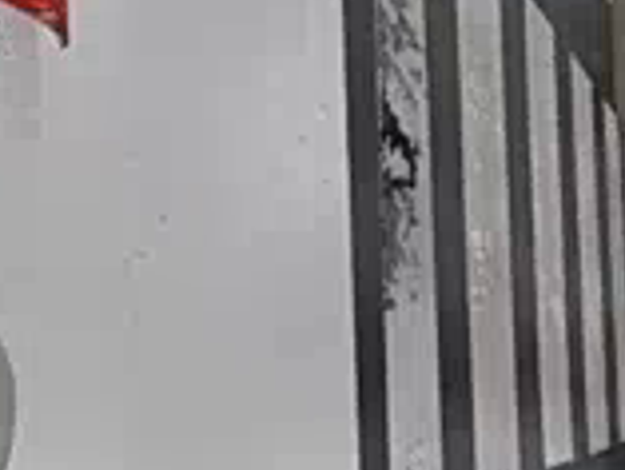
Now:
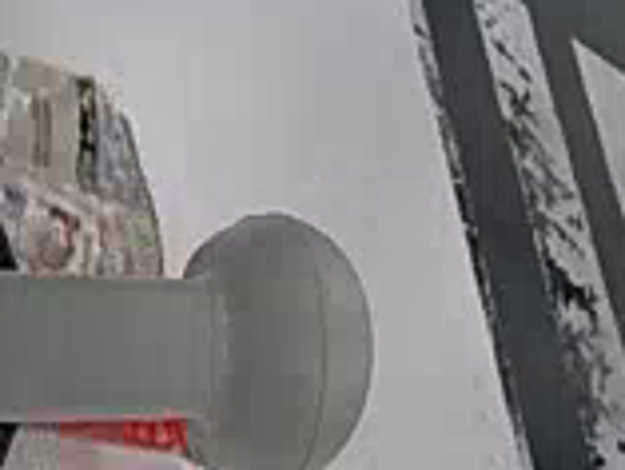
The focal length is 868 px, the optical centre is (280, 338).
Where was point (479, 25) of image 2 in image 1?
out of view
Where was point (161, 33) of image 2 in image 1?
out of view
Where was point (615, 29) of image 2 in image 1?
out of view
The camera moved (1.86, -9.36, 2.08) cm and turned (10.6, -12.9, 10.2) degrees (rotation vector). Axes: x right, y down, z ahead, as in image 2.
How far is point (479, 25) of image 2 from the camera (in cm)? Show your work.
In image 1: out of view, so can't triangulate
Estimated depth ≈ 270.9 cm
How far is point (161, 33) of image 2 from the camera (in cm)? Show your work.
In image 1: out of view, so can't triangulate
Estimated depth ≈ 46.8 cm
